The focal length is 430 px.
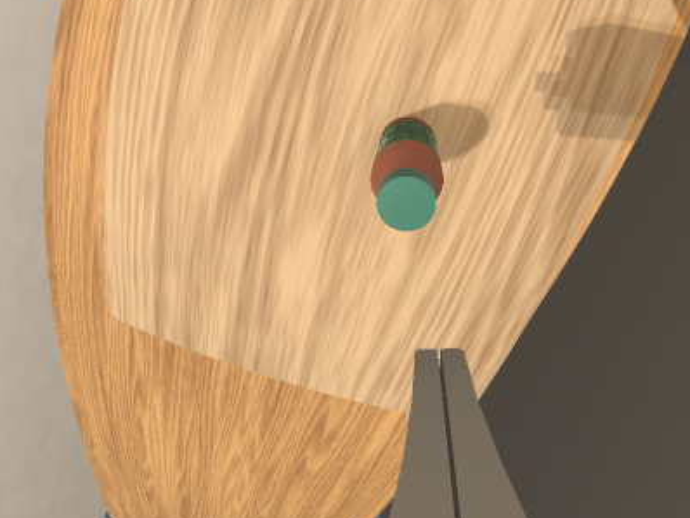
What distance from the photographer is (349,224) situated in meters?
0.354

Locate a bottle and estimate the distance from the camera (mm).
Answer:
[406, 182], 207 mm

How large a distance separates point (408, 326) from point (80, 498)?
49.50 inches

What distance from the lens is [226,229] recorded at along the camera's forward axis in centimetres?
37.3

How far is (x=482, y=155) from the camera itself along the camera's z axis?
30.8 centimetres

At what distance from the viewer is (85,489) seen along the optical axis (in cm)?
105.0

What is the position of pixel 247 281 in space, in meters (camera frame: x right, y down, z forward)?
(-0.091, 0.022, 0.398)

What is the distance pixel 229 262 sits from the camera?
0.390 metres

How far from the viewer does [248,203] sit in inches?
14.05

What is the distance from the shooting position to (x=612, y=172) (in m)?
0.298

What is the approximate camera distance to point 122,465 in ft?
2.136

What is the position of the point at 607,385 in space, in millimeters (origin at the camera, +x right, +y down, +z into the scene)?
(456, 238, 650)
